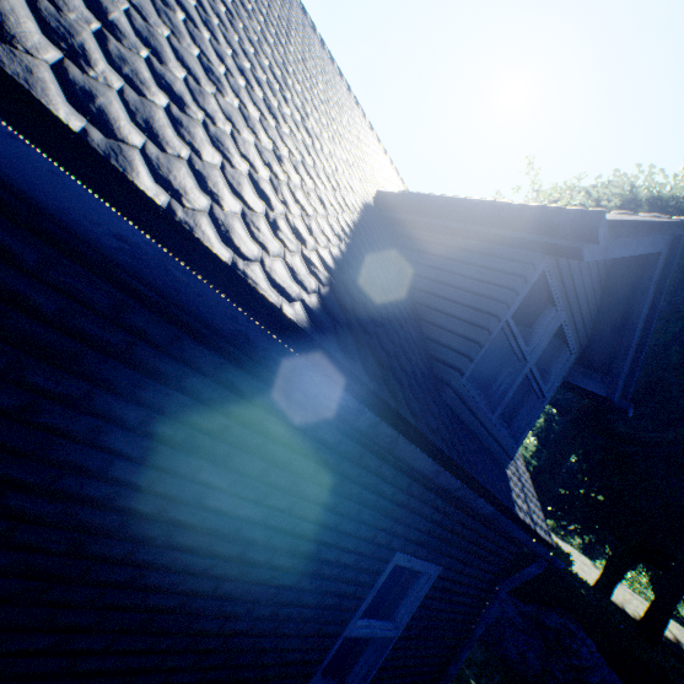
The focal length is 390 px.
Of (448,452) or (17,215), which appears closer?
(17,215)

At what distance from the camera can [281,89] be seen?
3.04 metres

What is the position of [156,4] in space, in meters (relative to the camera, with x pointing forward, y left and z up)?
(1.76, 0.85, 1.56)

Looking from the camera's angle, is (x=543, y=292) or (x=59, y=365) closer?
(x=59, y=365)

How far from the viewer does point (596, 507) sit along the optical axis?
37492 millimetres

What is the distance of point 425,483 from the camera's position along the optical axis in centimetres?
337

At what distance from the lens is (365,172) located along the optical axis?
15.9 ft

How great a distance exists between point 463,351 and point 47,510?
9.92 feet

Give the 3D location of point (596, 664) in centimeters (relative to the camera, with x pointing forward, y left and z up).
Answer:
(1235, -782, -988)

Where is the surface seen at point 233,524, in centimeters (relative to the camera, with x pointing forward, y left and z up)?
(225, 60, -101)

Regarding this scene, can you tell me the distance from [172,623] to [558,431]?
34870 mm

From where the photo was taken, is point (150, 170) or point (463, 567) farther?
point (463, 567)

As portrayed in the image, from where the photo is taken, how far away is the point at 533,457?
4544 centimetres

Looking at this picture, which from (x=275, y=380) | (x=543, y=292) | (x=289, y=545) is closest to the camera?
(x=275, y=380)

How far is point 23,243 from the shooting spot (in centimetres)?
129

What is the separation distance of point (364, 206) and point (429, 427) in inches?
91.6

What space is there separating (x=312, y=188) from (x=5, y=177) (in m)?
1.98

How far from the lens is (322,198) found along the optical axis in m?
2.78

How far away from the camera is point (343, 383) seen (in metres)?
2.10

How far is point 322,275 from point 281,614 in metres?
2.35

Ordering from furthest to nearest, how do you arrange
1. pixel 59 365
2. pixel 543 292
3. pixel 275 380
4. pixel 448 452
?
pixel 543 292 → pixel 448 452 → pixel 275 380 → pixel 59 365

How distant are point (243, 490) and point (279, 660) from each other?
168 cm

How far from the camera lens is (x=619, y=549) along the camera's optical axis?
38252 mm
